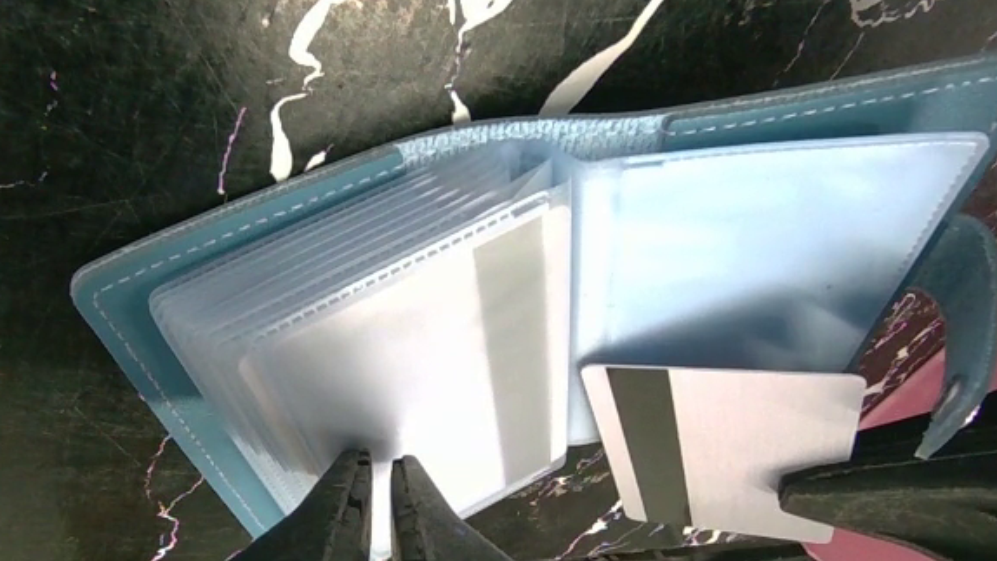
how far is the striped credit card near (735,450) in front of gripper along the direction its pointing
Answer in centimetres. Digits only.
1.8
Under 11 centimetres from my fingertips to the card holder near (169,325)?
yes
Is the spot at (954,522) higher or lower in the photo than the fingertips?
lower
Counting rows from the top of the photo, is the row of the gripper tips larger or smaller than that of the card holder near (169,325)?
larger
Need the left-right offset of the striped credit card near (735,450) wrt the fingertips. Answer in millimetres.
right 85
